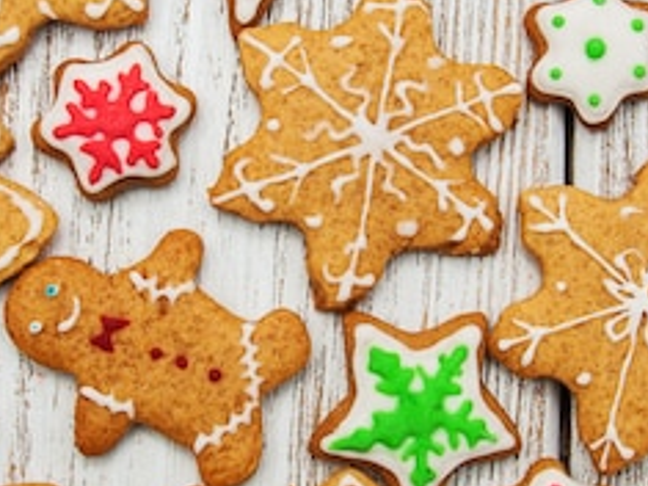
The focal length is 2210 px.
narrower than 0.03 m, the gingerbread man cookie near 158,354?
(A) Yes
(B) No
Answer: (B)
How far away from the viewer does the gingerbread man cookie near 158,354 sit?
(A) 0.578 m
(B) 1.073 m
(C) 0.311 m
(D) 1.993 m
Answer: (A)
